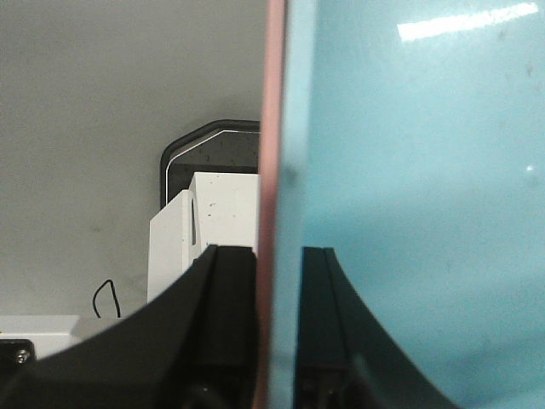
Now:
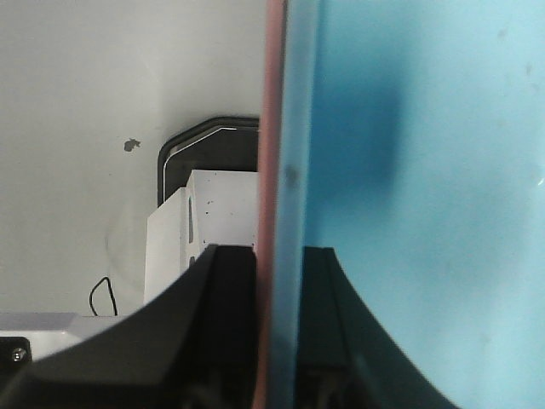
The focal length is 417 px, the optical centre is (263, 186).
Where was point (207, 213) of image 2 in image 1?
[209, 215]
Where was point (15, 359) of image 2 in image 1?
[20, 361]
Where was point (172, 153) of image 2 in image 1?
[174, 157]
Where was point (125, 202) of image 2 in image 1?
[128, 204]
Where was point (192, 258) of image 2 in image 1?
[195, 260]
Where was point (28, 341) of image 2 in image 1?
[32, 343]
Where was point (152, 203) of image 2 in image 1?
[155, 206]
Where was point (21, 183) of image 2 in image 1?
[25, 186]
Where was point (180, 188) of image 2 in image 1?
[182, 191]
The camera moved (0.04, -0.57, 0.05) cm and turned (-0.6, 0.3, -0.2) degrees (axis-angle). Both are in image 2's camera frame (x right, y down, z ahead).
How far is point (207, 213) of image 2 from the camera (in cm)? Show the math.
Same point in image 1: (209, 215)
Lens distortion: small
Corrected for the turn = (209, 215) rotated by (0.6, -0.3, 0.2) degrees = (207, 210)
Shift in y = 210 - 213 = -3 px, too small to triangulate
Estimated depth ≈ 76.3 cm
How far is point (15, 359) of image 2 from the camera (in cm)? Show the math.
Same point in image 1: (20, 361)
Lens distortion: small
Corrected for the turn = (20, 361) rotated by (0.6, -0.3, 0.2) degrees = (18, 356)
Shift in x = 18 - 15 = 3 px, too small to triangulate
Estimated depth ≈ 38.2 cm
